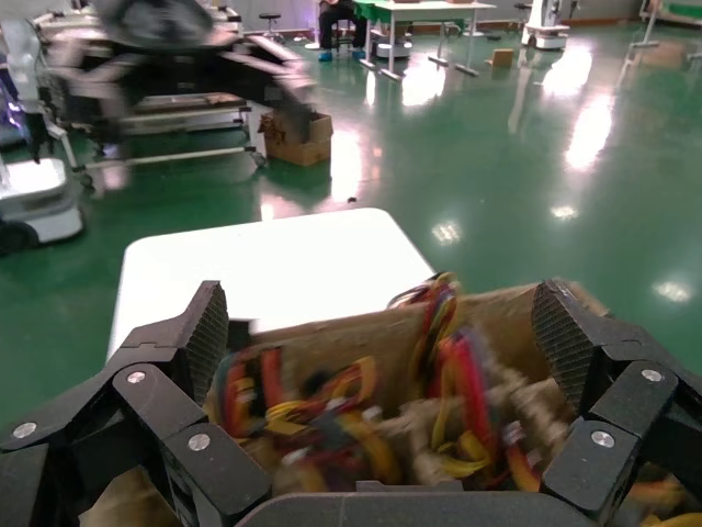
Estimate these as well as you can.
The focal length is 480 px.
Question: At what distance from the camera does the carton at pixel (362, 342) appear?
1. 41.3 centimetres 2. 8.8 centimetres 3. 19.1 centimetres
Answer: 1. 41.3 centimetres

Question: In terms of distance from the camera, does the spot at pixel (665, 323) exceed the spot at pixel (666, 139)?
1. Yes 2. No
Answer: 2. No

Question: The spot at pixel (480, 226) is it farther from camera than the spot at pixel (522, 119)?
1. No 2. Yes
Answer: 1. No

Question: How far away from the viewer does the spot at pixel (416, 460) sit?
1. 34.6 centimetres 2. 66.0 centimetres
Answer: 1. 34.6 centimetres

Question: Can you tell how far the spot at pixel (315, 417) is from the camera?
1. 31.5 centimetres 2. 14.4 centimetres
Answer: 1. 31.5 centimetres

